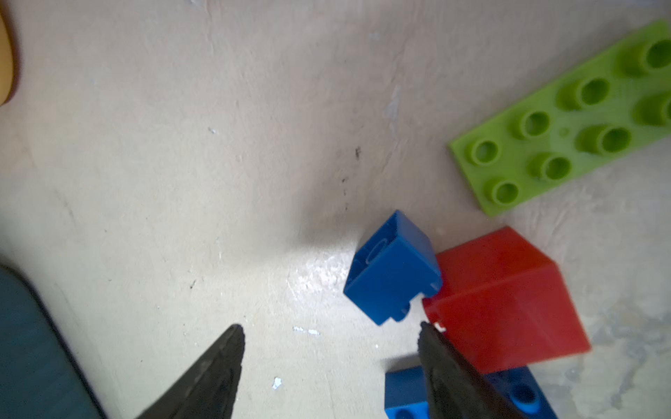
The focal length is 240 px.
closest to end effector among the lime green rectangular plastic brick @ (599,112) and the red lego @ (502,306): the red lego
